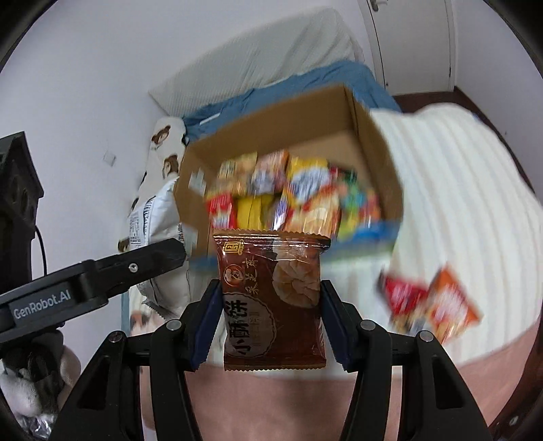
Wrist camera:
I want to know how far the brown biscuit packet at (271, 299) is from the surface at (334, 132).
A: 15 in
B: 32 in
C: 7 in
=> A
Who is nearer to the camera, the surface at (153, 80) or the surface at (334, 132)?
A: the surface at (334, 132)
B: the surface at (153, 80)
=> A
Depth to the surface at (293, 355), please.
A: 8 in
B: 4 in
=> B
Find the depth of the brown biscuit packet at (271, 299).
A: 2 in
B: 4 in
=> B
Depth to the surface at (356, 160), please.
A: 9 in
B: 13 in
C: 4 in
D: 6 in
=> B
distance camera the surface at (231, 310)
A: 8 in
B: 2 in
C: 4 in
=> C
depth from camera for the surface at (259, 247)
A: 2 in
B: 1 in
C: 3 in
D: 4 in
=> D
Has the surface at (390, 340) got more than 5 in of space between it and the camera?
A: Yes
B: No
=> B
